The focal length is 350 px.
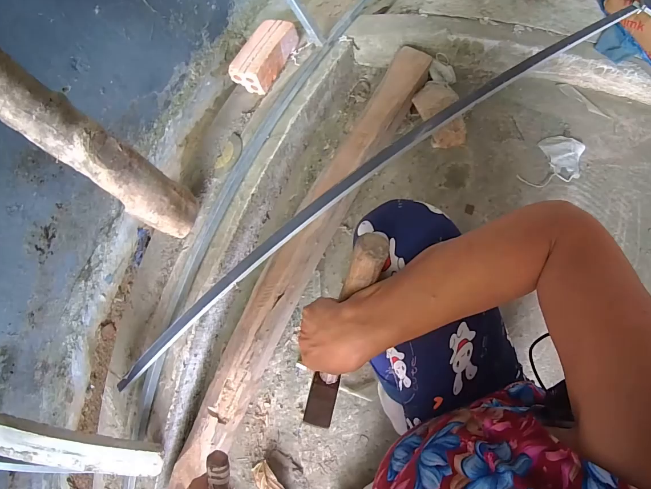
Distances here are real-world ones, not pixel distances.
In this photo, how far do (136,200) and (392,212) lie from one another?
0.423 metres

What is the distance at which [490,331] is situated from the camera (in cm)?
34.2

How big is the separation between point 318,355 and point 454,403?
176 millimetres

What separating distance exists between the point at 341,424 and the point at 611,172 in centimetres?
85.3

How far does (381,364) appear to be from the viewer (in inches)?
17.40

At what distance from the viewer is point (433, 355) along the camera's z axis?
334 millimetres

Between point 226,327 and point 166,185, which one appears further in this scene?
point 226,327

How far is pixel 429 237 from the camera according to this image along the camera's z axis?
0.317 metres

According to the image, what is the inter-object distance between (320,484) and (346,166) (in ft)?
2.068

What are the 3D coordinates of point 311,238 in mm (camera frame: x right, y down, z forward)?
(-25, -11, 637)

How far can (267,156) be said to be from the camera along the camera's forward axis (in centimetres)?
65.4

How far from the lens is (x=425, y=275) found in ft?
0.931

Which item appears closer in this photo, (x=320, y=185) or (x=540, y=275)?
(x=540, y=275)

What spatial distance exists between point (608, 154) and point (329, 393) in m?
0.834

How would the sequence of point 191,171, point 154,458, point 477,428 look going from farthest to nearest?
1. point 191,171
2. point 154,458
3. point 477,428

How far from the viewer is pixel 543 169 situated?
0.668 m

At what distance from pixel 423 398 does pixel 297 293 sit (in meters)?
0.339

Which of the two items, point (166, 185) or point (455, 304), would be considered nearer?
point (455, 304)

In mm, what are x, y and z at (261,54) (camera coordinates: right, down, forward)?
(-144, -379, 632)

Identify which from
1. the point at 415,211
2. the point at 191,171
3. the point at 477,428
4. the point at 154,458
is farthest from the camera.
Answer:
the point at 191,171

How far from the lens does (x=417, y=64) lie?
0.668 m

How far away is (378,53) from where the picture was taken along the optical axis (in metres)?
0.740

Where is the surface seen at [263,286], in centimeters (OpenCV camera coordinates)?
(-11.4, 7.4, 63.2)
